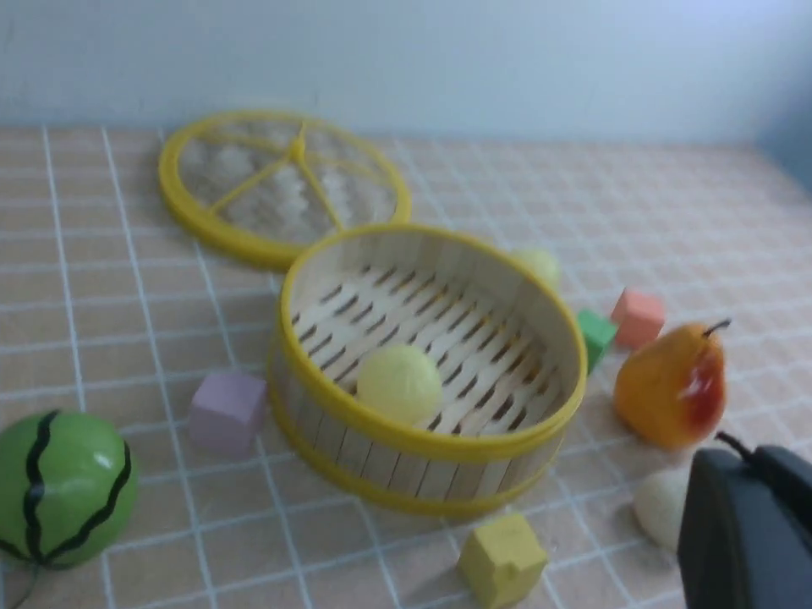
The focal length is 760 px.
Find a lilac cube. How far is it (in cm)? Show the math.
Position in the image: (230, 396)
Opposite edges: (215, 453), (237, 371)
Apparent size = √((237 − 215)² + (453 − 371)²) = 85 px
Physical size ≈ 5.2 cm
Depth = focal length × physical size / apparent size = 760 × 5.2 / 85 = 46.5 cm
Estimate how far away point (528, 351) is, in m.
0.584
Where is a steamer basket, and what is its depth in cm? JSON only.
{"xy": [392, 284], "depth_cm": 60.2}
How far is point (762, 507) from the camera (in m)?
0.097
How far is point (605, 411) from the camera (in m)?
0.606
